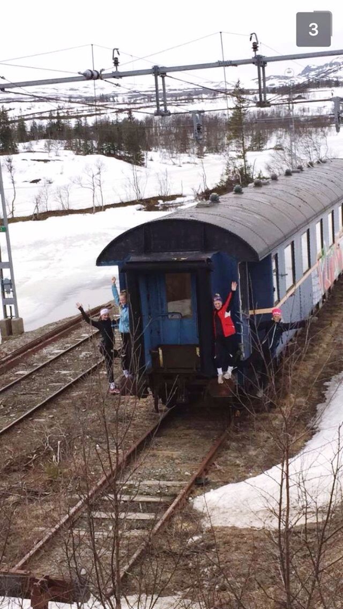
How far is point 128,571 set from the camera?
7070mm

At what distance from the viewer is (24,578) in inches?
252

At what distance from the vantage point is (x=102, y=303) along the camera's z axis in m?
28.5

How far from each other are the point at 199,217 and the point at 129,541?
5335 mm

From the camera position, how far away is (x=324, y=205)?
16672 millimetres

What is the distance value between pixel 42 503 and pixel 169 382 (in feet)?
10.1

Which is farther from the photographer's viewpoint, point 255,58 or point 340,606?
point 255,58

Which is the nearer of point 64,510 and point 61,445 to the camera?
point 64,510

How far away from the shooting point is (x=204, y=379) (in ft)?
36.9

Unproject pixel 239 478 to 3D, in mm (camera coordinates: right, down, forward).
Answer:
(865, 2209, 9508)

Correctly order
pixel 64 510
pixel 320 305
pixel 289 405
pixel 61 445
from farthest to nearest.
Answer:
pixel 320 305 > pixel 61 445 > pixel 64 510 > pixel 289 405

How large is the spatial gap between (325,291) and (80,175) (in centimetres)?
5962

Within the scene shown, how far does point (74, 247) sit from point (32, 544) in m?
35.0

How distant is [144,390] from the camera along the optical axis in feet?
38.2

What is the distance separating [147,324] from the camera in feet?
36.0

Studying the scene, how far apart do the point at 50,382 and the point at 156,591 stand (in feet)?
29.7

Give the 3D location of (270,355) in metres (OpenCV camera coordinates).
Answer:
(1.48, 0.76, 11.27)

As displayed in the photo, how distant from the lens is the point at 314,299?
16.1 m

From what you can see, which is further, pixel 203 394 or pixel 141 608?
pixel 203 394

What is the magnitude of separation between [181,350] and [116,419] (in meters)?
6.06

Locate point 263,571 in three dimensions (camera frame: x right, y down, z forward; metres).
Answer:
(0.86, 2.48, 6.98)

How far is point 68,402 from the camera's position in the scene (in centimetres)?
1380

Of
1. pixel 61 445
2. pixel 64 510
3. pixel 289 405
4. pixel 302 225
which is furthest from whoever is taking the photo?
pixel 302 225
